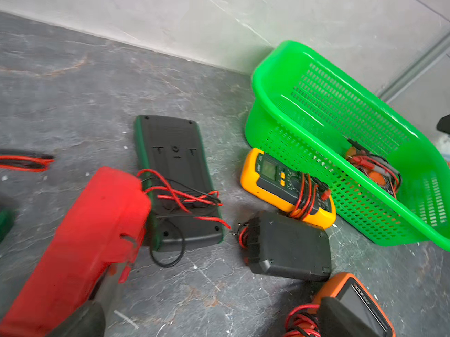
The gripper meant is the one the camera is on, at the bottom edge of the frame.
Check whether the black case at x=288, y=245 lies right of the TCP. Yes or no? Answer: yes
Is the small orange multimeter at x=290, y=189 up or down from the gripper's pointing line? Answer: It's down.
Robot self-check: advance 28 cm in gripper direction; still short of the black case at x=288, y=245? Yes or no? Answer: no
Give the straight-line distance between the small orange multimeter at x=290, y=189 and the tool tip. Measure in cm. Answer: Around 24.5 cm, I'd say.
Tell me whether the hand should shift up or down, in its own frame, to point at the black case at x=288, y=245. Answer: Move down.
